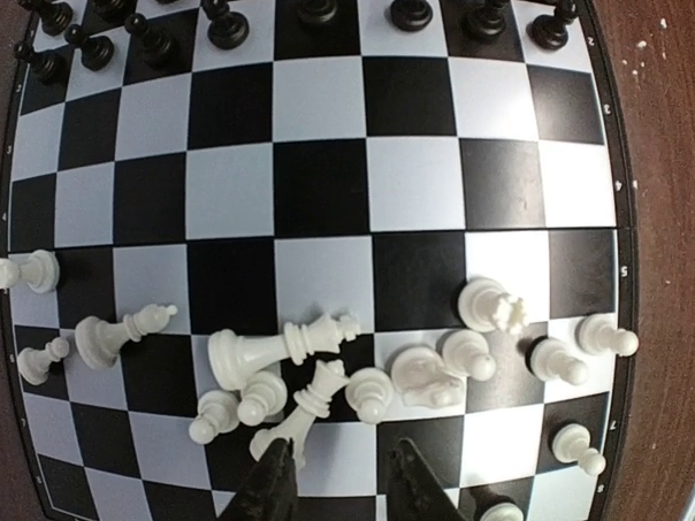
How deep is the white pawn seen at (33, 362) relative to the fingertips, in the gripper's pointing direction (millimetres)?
27
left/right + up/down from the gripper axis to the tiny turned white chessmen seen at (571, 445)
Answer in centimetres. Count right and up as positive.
[8.5, -2.4]
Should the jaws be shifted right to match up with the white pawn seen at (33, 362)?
no
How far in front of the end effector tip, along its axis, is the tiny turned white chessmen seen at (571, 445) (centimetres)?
1.3
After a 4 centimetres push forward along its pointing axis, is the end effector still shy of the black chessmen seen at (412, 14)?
yes
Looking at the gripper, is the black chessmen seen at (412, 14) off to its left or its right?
right
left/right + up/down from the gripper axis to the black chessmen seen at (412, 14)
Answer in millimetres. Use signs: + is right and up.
[25, 116]
